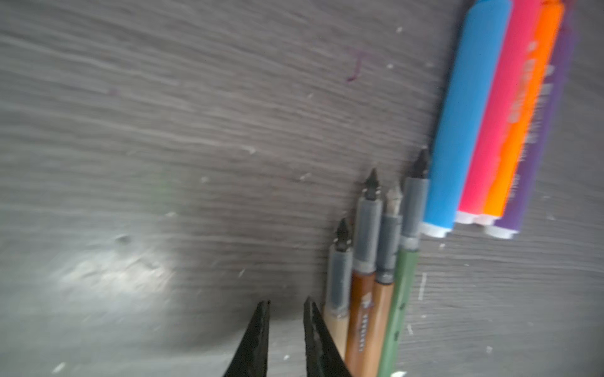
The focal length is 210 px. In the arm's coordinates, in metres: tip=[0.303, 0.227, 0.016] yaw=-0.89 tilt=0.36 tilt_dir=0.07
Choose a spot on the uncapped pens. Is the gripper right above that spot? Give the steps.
Uncapped pens: pixel (368, 278)
Spot straight below the gripper: (284, 301)
Offset right in the picture ≈ 0.038 m
Offset up in the picture ≈ 0.013 m
Picture right, in the arm's axes = (cos(yaw), sin(yaw)) = (cos(-0.89), sin(-0.89)) = (0.629, -0.777)
Picture up, in the arm's axes = (-sin(yaw), cos(yaw)) = (0.777, 0.629)
Move = offset right × picture right + offset up × picture up = 0.038 × (0.629, -0.777) + 0.013 × (0.777, 0.629) = (0.034, -0.021) m
New position = tip + move = (0.303, 0.227) + (0.034, -0.021) = (0.337, 0.206) m
Distance to move = √(0.034² + (-0.021)²) = 0.040 m
Lined up (within 0.02 m)? 0.040 ≥ 0.02, so no
